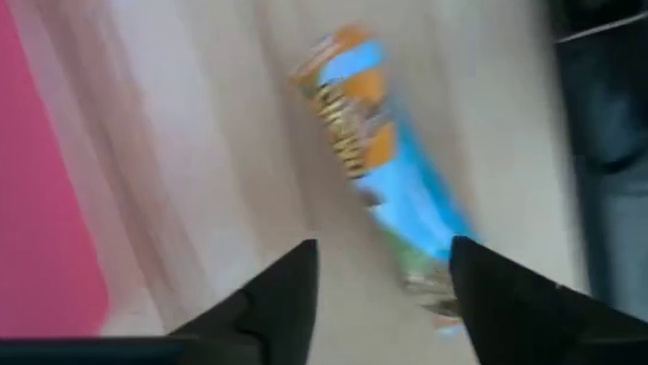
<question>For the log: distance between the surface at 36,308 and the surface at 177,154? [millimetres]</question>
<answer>Best guess: 85 mm.</answer>
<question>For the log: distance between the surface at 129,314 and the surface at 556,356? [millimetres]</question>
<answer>Best guess: 155 mm.</answer>
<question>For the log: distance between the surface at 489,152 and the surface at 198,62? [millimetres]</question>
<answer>Best guess: 123 mm.</answer>
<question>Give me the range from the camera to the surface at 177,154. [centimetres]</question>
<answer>Close to 14.9 cm.</answer>
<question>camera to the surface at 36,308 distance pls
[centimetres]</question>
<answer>Estimated at 15.8 cm.</answer>
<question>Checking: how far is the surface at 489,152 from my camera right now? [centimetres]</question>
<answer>Close to 16.1 cm.</answer>
